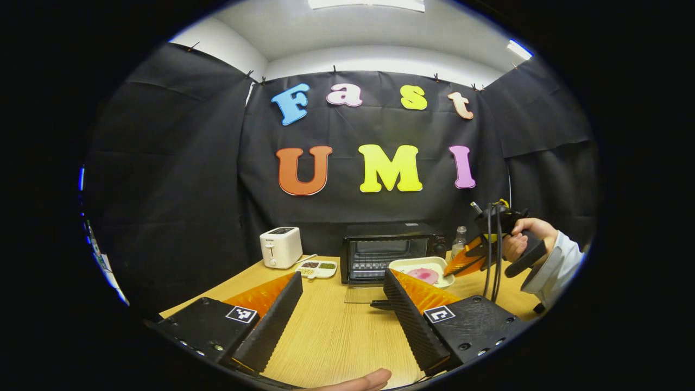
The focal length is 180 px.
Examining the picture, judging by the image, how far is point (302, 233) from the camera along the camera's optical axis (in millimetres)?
896

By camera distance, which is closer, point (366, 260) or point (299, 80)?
point (366, 260)

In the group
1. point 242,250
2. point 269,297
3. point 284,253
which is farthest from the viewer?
point 242,250

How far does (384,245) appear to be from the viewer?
72.2 centimetres

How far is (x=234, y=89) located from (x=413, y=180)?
1269mm

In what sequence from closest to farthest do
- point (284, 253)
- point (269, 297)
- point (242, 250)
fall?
point (269, 297), point (284, 253), point (242, 250)

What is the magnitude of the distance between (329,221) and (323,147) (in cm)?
45.8

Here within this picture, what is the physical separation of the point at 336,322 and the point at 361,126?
3.322 feet

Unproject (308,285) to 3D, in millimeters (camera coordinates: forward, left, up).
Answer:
(515, 125, -339)

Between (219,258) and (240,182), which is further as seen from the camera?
(240,182)

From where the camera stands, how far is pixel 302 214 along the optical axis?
901mm

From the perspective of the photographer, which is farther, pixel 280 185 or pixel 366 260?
pixel 280 185

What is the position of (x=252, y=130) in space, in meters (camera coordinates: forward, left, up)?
(0.862, 0.557, 0.469)

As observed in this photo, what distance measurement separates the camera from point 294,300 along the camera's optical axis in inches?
4.33

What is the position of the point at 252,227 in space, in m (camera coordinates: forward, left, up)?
(0.900, 0.541, -0.190)

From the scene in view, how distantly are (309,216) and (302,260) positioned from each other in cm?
27.3

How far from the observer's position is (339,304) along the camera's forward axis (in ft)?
1.332

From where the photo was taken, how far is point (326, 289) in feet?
1.635

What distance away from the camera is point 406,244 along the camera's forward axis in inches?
27.61

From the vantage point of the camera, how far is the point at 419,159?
0.882m

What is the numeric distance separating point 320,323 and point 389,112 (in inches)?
45.51

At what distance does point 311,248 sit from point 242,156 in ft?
2.356

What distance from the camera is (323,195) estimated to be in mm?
906
